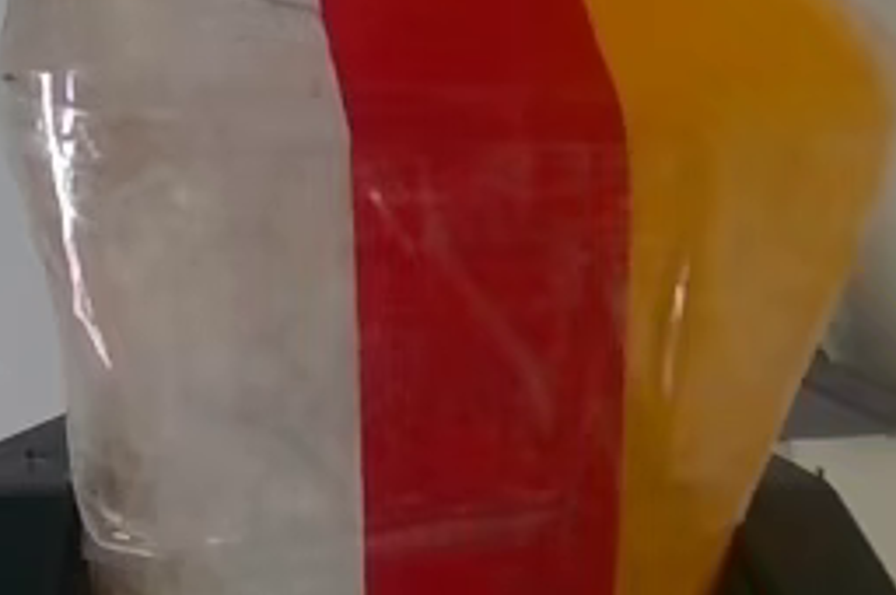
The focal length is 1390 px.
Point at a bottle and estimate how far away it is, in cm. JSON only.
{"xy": [446, 131], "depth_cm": 6.0}
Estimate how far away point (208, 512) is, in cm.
6.9
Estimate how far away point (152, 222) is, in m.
0.064
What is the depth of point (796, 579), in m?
0.069
